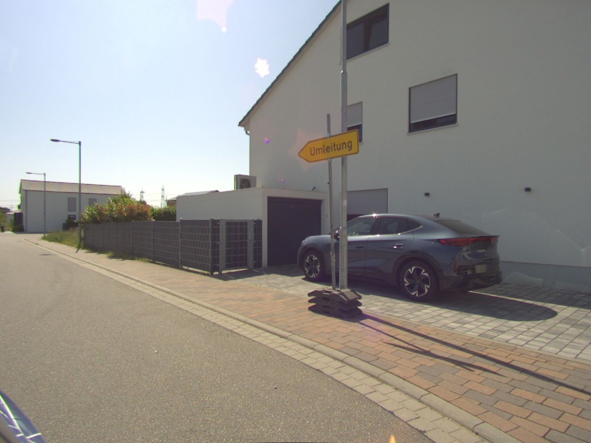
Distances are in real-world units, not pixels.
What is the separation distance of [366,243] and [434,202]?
3.79m

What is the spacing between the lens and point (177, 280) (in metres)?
9.06

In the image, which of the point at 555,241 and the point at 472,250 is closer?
the point at 472,250

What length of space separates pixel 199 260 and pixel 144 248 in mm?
4893

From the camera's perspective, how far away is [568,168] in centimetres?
797

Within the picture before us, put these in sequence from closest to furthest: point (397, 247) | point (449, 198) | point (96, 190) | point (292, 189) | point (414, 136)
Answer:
point (397, 247), point (449, 198), point (414, 136), point (292, 189), point (96, 190)

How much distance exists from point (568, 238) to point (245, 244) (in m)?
7.82

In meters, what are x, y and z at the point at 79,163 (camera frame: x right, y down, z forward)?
(-13.52, -3.54, 23.12)

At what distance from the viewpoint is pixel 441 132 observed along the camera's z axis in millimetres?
10057

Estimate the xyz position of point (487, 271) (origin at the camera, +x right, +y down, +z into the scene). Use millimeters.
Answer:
(3370, 856, 6457)

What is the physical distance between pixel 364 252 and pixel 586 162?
5037 mm

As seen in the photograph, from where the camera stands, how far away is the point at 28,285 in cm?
894

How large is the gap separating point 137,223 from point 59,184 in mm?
55746

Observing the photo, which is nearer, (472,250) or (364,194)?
(472,250)

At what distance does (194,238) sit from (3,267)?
787 centimetres

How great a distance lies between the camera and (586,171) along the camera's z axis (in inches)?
305

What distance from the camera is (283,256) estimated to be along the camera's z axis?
11.9m

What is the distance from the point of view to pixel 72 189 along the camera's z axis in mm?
59382

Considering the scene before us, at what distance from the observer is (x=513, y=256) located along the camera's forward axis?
28.6ft

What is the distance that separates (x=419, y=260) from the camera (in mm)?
6761

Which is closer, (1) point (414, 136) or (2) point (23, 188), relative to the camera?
(1) point (414, 136)

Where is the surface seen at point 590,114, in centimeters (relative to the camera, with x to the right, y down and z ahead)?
(617, -217, 770)

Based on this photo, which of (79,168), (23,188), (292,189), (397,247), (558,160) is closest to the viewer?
(397,247)
